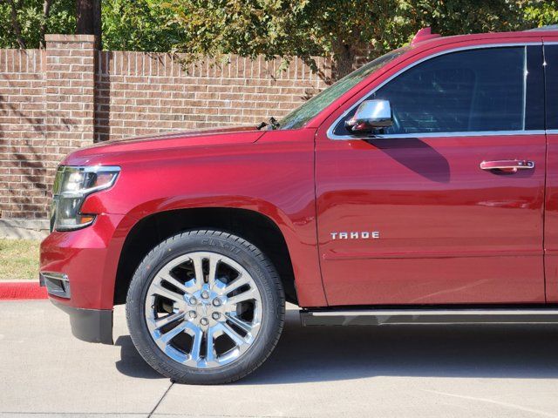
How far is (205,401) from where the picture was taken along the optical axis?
4820mm

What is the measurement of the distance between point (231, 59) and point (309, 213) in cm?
620

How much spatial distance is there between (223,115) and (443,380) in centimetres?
622

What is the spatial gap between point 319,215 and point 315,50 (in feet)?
21.2

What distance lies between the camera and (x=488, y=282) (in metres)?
4.94

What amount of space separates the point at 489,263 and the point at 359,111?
110 cm

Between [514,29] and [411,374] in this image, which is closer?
[411,374]

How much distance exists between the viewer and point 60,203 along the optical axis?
203 inches

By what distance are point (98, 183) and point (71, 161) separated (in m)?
0.28

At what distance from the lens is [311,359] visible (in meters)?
5.77

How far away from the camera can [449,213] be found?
193 inches

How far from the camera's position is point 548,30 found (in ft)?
17.2

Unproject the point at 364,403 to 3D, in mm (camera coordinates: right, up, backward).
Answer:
(459, -1042, -4793)

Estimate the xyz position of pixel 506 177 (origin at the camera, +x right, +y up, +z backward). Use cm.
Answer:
(125, 17, -490)

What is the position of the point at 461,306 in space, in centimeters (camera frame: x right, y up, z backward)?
(103, -55, -506)

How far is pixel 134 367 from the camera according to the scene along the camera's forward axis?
220 inches

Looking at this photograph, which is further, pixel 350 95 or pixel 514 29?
pixel 514 29

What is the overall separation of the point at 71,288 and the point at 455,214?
2.18 meters

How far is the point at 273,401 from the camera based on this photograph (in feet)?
15.9

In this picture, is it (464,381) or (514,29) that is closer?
(464,381)

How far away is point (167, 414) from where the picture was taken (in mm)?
4594
